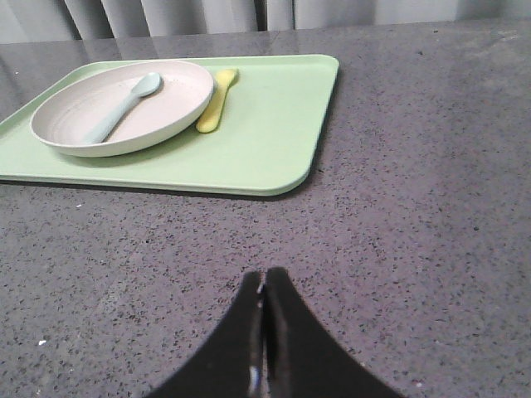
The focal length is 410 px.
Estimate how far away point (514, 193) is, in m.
0.298
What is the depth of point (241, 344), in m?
0.076
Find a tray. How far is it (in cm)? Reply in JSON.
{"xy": [259, 153], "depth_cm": 38.0}
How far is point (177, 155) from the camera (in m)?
0.396
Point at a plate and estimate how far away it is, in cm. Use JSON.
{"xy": [72, 111], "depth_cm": 48.3}
